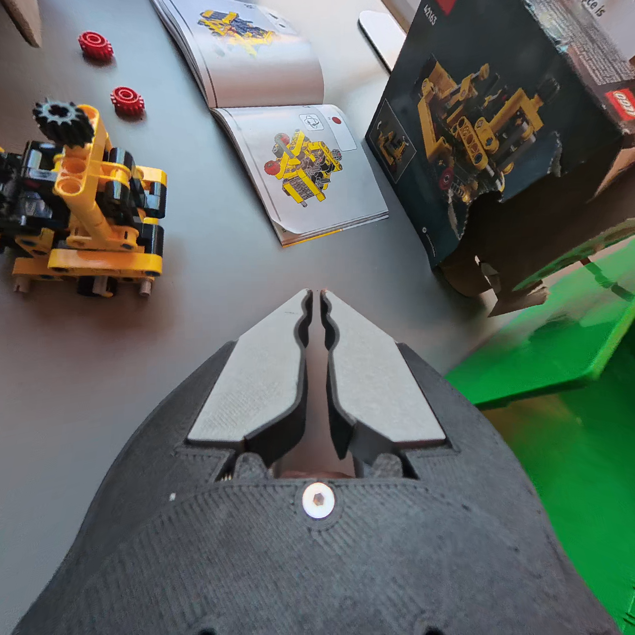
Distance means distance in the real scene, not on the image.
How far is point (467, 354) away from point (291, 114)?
0.740ft

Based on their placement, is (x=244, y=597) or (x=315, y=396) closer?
(x=244, y=597)

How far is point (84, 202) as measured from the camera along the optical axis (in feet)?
0.291

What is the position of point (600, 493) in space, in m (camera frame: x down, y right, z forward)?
(0.131, 0.210, 0.198)

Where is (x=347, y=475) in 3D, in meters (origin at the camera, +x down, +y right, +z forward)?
(0.086, 0.016, 0.144)

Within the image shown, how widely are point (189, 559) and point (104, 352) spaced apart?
11.9 cm

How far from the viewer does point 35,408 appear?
11.2 centimetres

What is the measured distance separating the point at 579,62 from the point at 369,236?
0.414 feet

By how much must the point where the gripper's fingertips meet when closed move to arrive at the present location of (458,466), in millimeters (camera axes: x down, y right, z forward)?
(47, 32, -94)

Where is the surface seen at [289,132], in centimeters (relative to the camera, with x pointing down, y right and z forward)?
(-13.5, -2.0, 19.5)

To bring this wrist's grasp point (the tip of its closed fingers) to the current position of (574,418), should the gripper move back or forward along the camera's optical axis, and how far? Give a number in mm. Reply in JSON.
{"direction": "forward", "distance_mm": 62}

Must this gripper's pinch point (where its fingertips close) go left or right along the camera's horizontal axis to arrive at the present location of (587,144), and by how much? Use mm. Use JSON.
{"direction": "right", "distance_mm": 117}

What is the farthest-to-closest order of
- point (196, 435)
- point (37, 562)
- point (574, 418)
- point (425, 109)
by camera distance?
1. point (574, 418)
2. point (425, 109)
3. point (37, 562)
4. point (196, 435)

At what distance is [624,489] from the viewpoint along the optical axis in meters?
0.207

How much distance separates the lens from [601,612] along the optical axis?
4.1cm

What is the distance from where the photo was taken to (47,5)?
6.99 inches

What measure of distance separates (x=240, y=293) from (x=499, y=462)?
14.0 cm

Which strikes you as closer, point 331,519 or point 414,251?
point 331,519

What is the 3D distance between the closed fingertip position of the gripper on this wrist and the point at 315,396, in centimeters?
6.0

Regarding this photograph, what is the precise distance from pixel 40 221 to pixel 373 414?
0.458 ft

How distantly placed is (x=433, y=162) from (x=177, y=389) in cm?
21.1

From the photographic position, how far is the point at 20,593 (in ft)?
0.313

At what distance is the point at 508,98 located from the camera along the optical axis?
0.450 feet

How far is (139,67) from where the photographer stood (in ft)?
0.611

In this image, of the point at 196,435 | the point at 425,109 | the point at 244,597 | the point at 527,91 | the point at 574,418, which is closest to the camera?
the point at 244,597

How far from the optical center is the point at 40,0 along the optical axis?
17.7 centimetres

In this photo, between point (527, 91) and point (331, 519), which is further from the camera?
point (527, 91)
